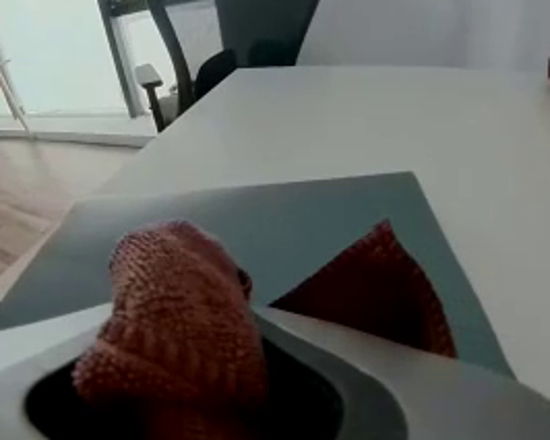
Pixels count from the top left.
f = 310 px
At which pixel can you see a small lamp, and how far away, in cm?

Small lamp not found

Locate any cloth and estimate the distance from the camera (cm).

x=170, y=329, 7.3 cm

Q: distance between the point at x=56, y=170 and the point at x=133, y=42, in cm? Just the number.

107.4

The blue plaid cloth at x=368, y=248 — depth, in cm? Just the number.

Not visible

